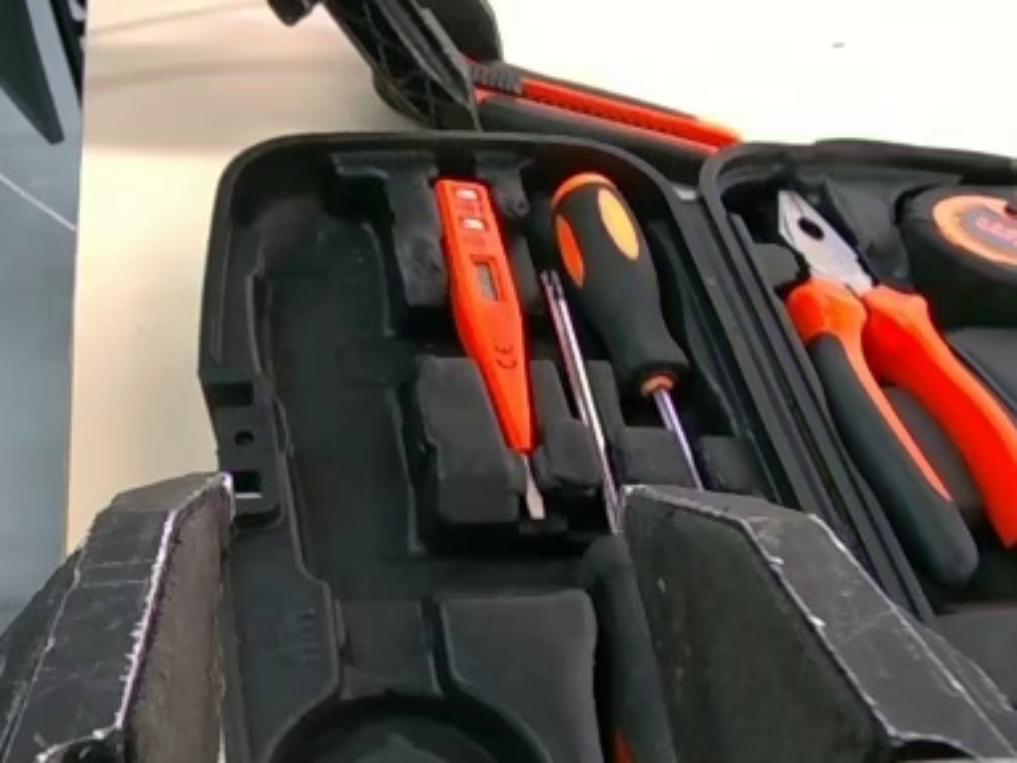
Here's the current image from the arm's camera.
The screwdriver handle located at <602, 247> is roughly 2.4 centimetres across.
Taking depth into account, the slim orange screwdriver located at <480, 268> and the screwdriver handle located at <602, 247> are 3.7 centimetres apart.
